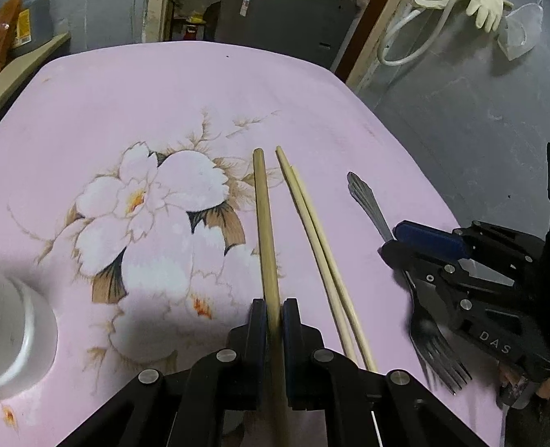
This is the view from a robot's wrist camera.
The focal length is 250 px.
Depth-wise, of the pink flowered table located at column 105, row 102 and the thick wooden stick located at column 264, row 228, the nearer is the thick wooden stick.
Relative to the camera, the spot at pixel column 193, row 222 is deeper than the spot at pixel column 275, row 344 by 2.4 centimeters.
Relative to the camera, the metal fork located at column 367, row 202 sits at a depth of 18.4 centimeters.
